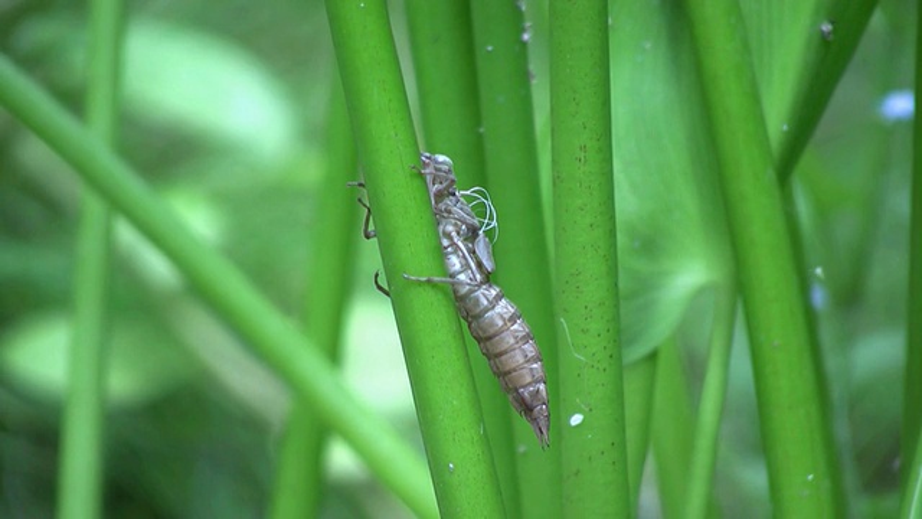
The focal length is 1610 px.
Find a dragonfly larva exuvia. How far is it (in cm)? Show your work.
Pixel: (484, 294)
Endpoints: (427, 153), (545, 444)
Size in the image = √((545 - 427)² + (444 - 153)²) = 314 px
Actual size ≈ 4.3 cm
Depth = focal length × actual size / size in the image = 1610 × 4.3 / 314 = 22.0 cm
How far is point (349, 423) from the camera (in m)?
0.24
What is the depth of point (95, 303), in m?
0.27
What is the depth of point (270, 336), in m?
0.24
